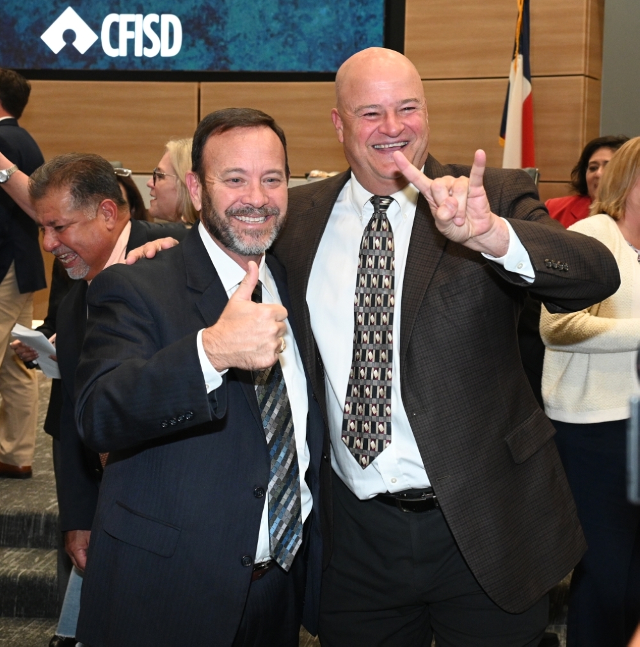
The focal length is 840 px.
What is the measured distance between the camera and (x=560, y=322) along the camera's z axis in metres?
2.37

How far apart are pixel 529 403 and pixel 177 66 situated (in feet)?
16.9

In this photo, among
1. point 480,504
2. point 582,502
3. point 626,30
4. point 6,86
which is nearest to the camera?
point 480,504

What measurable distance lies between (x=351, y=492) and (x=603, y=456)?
942mm

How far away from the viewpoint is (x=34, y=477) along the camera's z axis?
398 cm

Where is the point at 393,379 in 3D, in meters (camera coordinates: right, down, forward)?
(0.16, 0.12, 1.79)

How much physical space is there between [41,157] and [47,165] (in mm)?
1827

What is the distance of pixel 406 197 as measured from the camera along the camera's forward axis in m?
1.93

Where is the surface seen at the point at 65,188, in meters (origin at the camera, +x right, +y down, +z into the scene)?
(-0.69, -0.37, 2.29)

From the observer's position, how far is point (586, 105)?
559 cm

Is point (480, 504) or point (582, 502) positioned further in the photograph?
point (582, 502)

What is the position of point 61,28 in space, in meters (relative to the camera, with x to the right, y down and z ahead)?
(-1.95, -2.22, 6.35)

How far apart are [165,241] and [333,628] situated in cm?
98

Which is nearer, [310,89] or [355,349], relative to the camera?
[355,349]

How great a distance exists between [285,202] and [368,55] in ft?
1.37

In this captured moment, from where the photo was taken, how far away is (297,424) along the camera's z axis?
70.5 inches

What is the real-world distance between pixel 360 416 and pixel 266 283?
37 centimetres

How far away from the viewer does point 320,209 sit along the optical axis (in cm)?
203

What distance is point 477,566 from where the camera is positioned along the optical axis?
5.78 feet

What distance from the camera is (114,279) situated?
165 centimetres

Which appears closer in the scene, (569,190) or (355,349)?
(355,349)

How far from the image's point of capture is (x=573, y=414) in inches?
97.7

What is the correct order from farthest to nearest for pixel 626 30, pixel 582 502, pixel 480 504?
pixel 626 30 → pixel 582 502 → pixel 480 504
